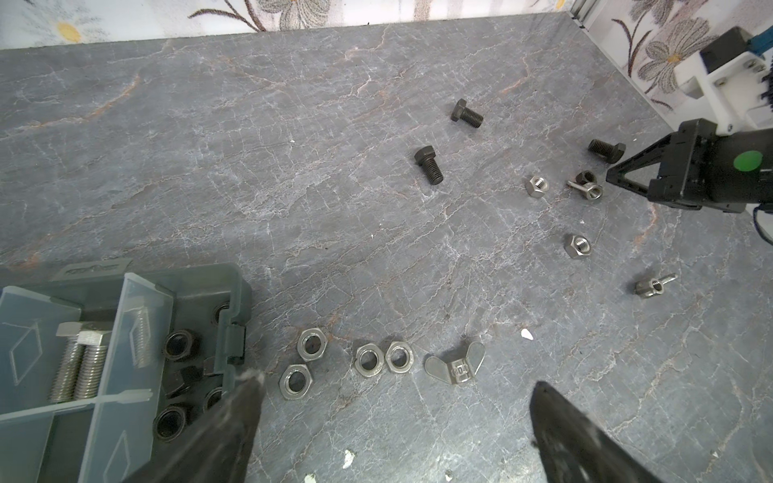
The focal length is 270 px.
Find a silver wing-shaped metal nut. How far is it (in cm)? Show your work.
Position in the image: (455, 373)
Edges: (429, 375), (483, 357)
Apparent size = sqrt((483 - 429)^2 + (375 - 357)^2) = 57 px
True size ≈ 5.0 cm
Distance = focal length * true size / apparent size = 270 * 5.0 / 57 = 23.7 cm
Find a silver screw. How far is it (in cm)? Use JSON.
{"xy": [95, 339], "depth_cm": 18.4}
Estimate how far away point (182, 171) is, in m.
0.28
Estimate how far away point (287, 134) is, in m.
0.32
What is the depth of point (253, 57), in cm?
36.4
